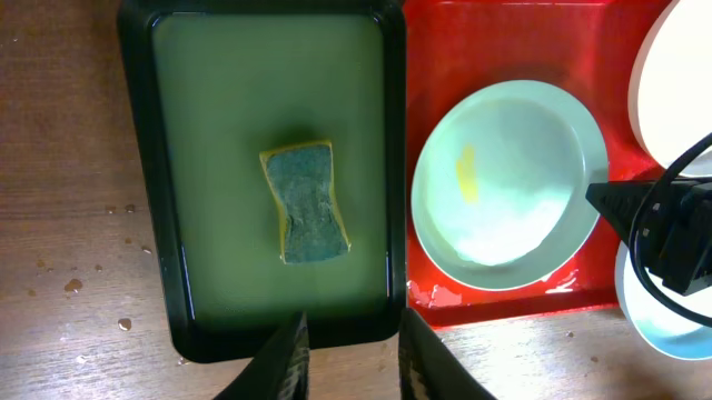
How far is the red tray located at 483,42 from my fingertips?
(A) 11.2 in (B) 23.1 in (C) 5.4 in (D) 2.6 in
A

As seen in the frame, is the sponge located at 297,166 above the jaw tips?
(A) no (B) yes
B

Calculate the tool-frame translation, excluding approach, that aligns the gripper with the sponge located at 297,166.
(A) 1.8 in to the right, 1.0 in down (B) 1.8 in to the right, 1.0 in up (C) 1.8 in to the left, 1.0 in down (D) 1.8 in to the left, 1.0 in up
C

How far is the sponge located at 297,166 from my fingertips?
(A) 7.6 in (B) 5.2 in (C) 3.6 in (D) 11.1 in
A

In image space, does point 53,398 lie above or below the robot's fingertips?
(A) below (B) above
A

